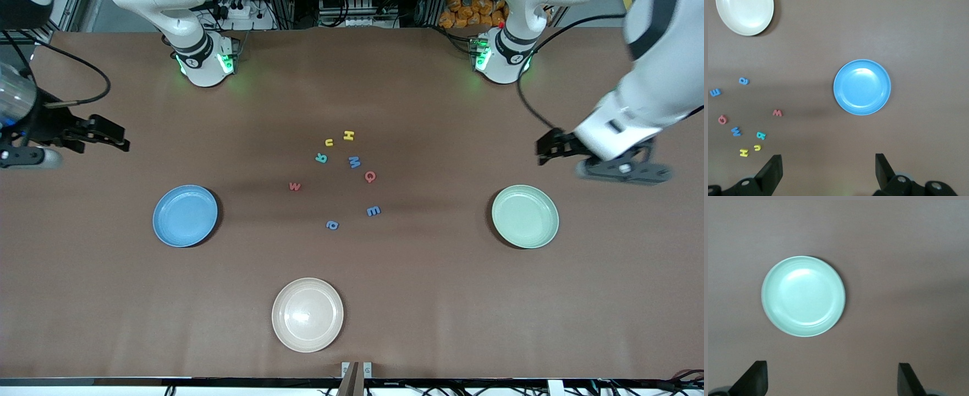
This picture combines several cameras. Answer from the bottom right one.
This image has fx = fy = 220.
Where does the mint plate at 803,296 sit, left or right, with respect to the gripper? The mint plate at 803,296? left.
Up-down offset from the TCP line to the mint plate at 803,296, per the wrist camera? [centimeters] Just 1.2 cm up.
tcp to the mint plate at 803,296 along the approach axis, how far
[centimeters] Estimated 39.3 cm.
